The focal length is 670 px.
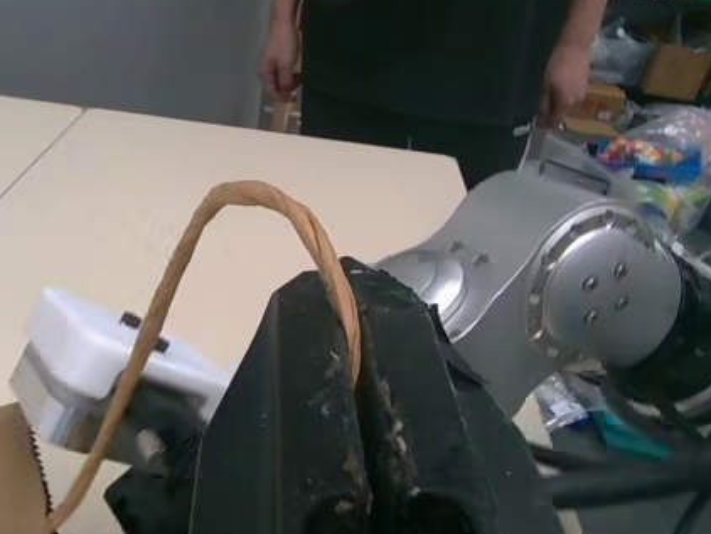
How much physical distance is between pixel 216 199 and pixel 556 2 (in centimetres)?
91.6

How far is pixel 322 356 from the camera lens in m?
0.070

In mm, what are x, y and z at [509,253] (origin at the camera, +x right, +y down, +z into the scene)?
(48, -4, 215)

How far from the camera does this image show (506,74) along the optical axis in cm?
90.6

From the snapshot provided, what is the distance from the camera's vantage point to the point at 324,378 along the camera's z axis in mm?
67

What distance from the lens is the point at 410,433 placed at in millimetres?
63

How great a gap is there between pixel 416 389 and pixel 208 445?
21mm

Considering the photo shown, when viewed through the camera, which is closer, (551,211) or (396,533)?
(396,533)

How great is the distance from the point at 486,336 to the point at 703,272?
10.9cm

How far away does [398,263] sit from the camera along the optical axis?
0.775 feet

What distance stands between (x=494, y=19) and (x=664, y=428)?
0.716m

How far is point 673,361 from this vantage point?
258 millimetres

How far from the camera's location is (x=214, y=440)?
0.212 ft

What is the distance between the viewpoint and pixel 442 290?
21.7cm

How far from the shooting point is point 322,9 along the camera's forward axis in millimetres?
906

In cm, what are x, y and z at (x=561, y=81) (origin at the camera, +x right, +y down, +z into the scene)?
(28.2, -25.7, 94.0)

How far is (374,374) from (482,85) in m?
0.894

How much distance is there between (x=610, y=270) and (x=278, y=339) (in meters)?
0.175

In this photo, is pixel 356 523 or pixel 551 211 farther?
pixel 551 211

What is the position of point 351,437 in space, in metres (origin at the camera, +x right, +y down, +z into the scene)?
(0.000, 0.015, 0.061)
